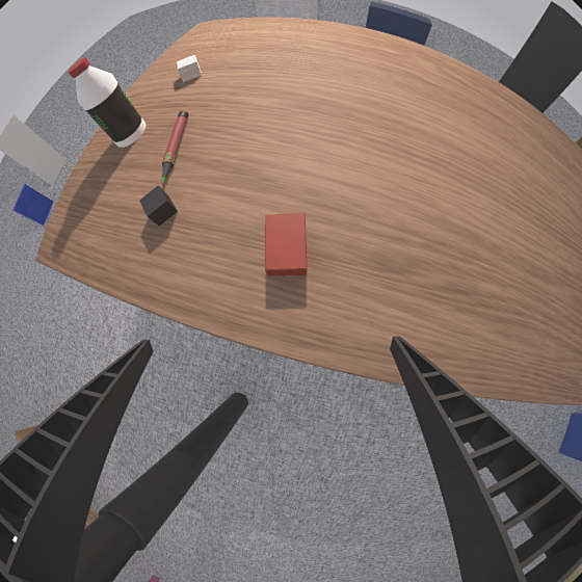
how much farther the marker located at (174,143) is than the block located at (285,244): 1.6 inches
the bottle located at (107,103) camera depth: 8.2 inches
camera-nearest of pixel (439,126) and the cube located at (158,206): The cube located at (158,206)
line length the cube located at (158,206) to the marker located at (174,143): 4.3 inches
Distance (the bottle located at (107,103), the block located at (285,244)): 12.8 inches
